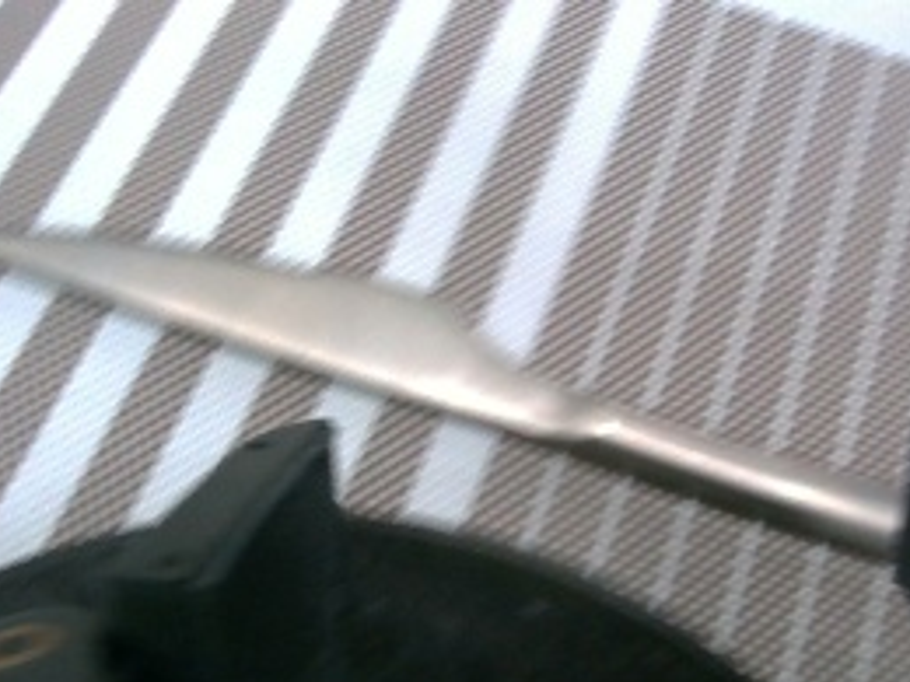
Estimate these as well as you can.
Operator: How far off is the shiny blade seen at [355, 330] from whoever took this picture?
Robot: 14.4 cm
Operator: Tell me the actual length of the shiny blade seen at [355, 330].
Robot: 10.2 cm
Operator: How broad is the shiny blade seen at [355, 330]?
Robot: 1.6 cm
